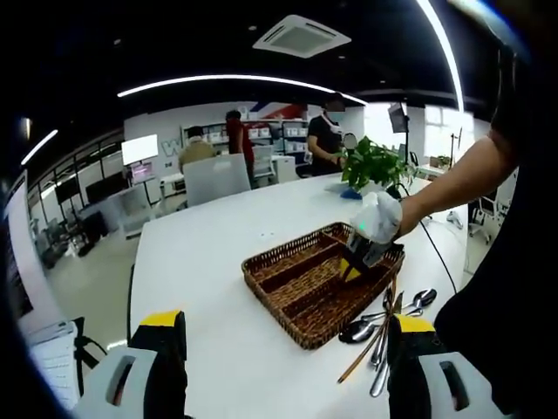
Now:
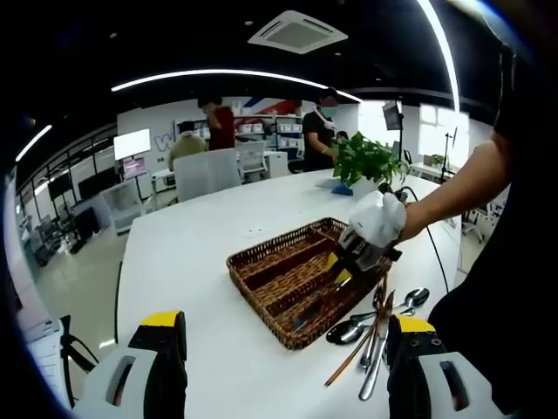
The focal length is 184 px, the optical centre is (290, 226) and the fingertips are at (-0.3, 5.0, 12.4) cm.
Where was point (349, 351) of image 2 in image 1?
[360, 349]
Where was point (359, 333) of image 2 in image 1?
[370, 332]
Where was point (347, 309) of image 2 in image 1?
[359, 310]
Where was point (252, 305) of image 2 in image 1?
[267, 307]
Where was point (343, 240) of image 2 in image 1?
[350, 243]
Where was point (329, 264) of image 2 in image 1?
[341, 267]
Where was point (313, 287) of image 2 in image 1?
[326, 289]
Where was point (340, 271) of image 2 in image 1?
[349, 271]
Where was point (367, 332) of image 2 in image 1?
[377, 331]
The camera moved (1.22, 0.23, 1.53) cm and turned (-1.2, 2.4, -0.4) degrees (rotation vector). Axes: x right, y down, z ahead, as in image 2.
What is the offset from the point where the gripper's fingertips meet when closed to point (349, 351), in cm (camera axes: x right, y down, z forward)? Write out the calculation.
Same point in image 1: (360, 349)
Lens distortion: too large to triangulate
Depth: about 24.1 cm
Right of the camera: about 9.8 cm
Down from the camera: about 20.5 cm
From the fingertips = (right, down, depth) - fingertips = (9.8, 20.5, 24.1) - (-0.3, 5.0, 12.4) = (10.1, 15.5, 11.7) cm
Between the fingers? no
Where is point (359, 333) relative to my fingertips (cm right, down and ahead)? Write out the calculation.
Same point in image 1: (370, 332)
Lens distortion: too large to triangulate
Depth: about 26.6 cm
Right of the camera: about 12.1 cm
Down from the camera: about 18.6 cm
From the fingertips = (right, down, depth) - fingertips = (12.1, 18.6, 26.6) - (-0.3, 5.0, 12.4) = (12.4, 13.6, 14.2) cm
Between the fingers? no
